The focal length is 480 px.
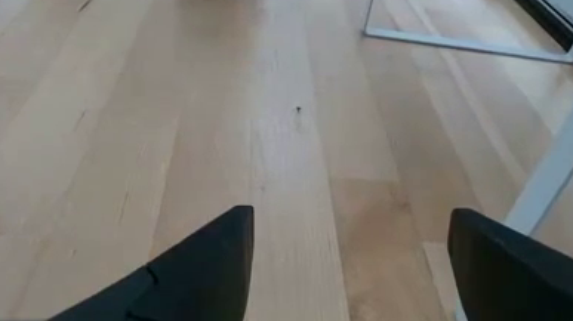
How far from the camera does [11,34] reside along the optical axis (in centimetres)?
36.0

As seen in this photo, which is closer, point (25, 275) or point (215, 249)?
point (215, 249)

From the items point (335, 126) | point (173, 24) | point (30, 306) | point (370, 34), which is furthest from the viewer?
point (370, 34)

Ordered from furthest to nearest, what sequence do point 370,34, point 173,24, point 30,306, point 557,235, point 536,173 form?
point 370,34 → point 173,24 → point 557,235 → point 30,306 → point 536,173

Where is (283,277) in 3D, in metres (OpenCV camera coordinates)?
(-0.001, 0.055, 0.230)

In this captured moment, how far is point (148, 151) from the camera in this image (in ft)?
0.931

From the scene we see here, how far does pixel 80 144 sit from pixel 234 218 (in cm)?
21.3

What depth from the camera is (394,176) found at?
0.297 metres

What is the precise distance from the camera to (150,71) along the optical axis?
13.72 inches

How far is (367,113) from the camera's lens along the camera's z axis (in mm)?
347

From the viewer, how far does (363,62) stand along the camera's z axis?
1.326 feet

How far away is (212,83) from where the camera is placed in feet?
1.142

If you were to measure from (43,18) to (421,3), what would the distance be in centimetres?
37.9

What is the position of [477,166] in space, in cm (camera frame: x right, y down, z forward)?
(12.9, 0.4, 31.7)

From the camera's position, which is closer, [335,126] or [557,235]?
[557,235]

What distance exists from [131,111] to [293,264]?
15.1 cm

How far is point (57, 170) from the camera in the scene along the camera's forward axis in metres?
0.263

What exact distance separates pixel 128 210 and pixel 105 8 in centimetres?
23.9

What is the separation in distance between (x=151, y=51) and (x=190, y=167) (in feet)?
0.444

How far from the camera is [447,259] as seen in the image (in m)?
0.251

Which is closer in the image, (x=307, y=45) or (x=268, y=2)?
(x=307, y=45)

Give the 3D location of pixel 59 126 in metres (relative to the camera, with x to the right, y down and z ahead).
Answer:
(-0.133, -0.020, 0.290)

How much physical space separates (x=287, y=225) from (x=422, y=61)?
0.241 metres
